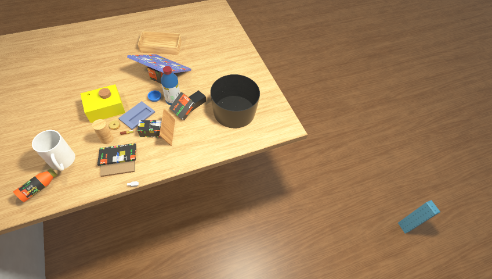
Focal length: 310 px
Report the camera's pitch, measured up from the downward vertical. 34°.
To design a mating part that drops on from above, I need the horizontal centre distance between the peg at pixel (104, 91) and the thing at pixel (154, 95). 16.8 cm.
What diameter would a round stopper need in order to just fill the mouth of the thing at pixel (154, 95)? 4.2 cm.
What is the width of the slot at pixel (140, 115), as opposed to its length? 3.1 cm.
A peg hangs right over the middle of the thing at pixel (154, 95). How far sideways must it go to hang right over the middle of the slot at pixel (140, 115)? 10.5 cm.
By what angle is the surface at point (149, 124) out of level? 0°.
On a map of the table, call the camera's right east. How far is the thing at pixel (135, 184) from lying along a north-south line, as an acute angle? 76°.
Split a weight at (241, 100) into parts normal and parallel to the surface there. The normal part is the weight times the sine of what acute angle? 89°.
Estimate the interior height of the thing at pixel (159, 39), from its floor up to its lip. 3.4 cm.
